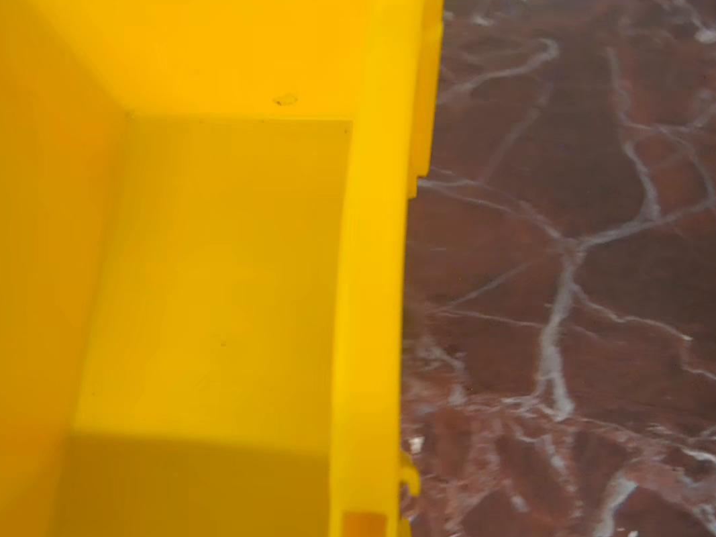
Query: The spot at (192, 257) is less than 7 cm from camera, true? Return a boolean.
Result: false
Query: Check whether the spot at (499, 390) lies at a greater depth than the spot at (349, 403). Return a boolean.
Result: true
Query: Pick the farther one: the spot at (117, 456) or the spot at (500, 519).
Result: the spot at (500, 519)
Query: How far off is the spot at (500, 519) from the spot at (192, 257)?
Result: 17.1 cm
Query: How far into the scene is the spot at (307, 60), counting from the camera?
Result: 14.7 cm
Query: The spot at (278, 23) — depth?
Result: 13.6 cm
Query: Can you estimate how far the spot at (349, 403) is from the spot at (499, 390)?
Result: 16.7 cm
Query: Kindly provide the distance between the spot at (117, 456) and the spot at (278, 23).
Result: 13.5 cm
